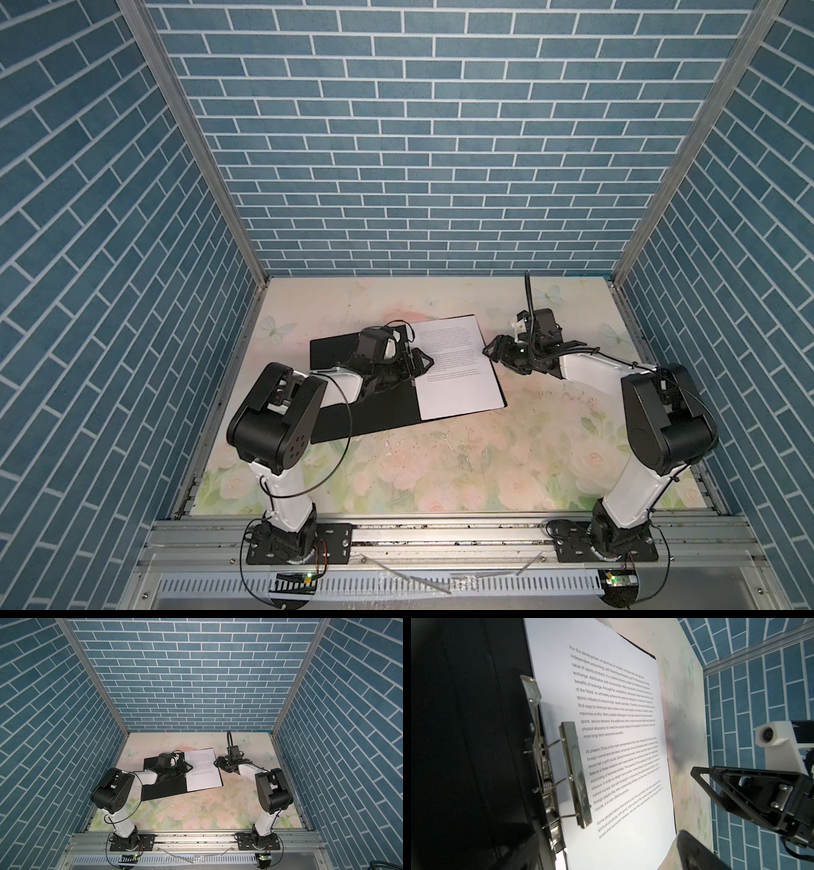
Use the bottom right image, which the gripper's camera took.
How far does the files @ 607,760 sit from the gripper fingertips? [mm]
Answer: approx 74 mm
